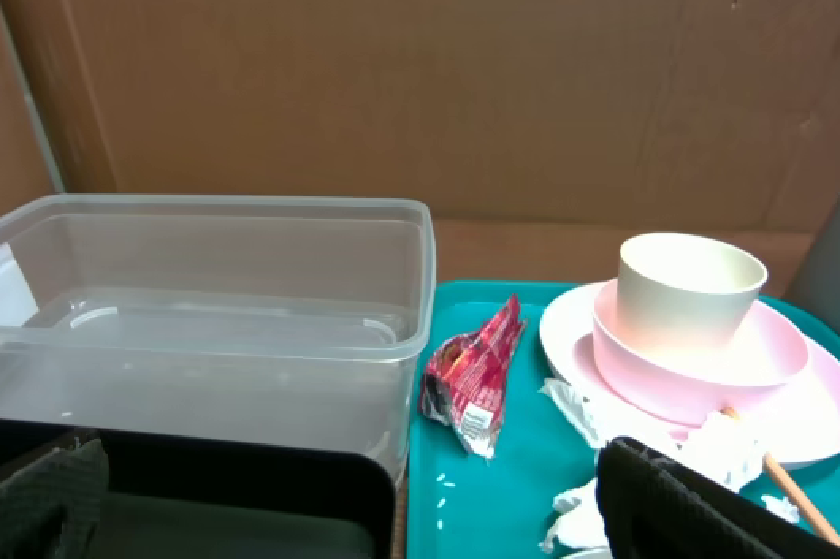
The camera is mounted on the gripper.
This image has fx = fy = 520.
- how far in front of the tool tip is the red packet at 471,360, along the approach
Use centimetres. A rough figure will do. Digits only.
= 21
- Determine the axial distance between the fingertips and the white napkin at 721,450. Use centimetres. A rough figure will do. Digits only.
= 12
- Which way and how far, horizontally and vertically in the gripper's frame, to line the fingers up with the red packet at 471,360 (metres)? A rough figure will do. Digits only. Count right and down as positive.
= 0.08, 0.13
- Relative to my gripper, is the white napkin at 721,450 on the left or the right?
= right
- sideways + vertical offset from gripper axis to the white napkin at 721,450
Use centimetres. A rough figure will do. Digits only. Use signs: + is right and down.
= 18, 12
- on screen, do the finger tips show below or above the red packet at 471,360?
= below
